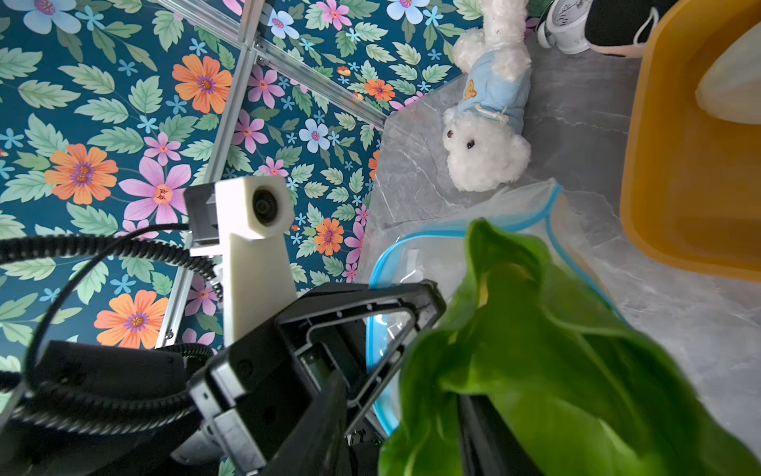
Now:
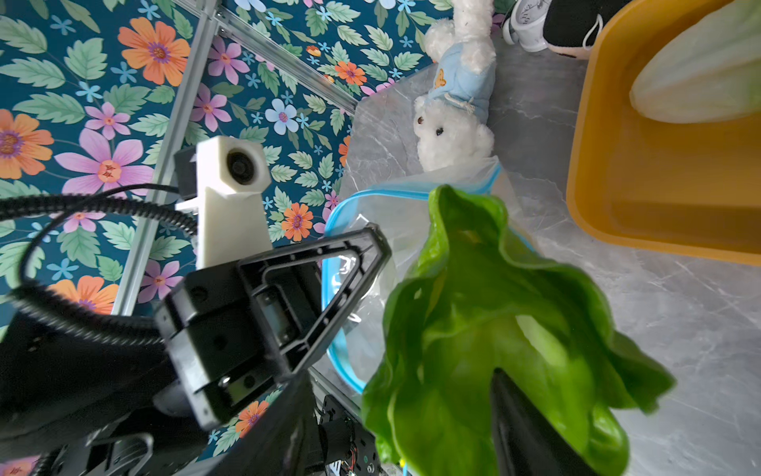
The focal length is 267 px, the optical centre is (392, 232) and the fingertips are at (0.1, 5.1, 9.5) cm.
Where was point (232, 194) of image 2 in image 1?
[257, 239]
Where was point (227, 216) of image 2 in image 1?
[253, 263]
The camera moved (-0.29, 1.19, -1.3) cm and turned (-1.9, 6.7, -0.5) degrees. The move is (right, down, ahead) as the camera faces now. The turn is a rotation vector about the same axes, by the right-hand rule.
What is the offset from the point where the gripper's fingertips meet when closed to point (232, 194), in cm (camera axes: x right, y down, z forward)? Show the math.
In image 1: (257, 239)
Lens distortion: small, but non-square pixels can throw off triangulation
Depth by eye ≈ 16.0 cm
Right of the camera ≈ -9.7 cm
Down from the camera ≈ -2.1 cm
Offset = (right, down, depth) - fingertips = (-9.7, -2.1, 16.0) - (0.1, 5.1, 9.5) = (-9.8, -7.2, 6.5) cm
Between the fingers? no
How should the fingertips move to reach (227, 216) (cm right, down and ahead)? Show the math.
In image 1: (253, 263)
Lens distortion: small, but non-square pixels can throw off triangulation
Depth by eye ≈ 16.0 cm
Right of the camera = (x - centre x) × depth / focal length = (227 - 392) × 16.0 / 267 = -9.9 cm
Down from the camera = (y - centre y) × depth / focal length = (216 - 232) × 16.0 / 267 = -1.0 cm
Offset = (right, down, depth) - fingertips = (-9.9, -1.0, 16.0) - (0.1, 5.1, 9.5) = (-10.0, -6.1, 6.5) cm
Between the fingers? no
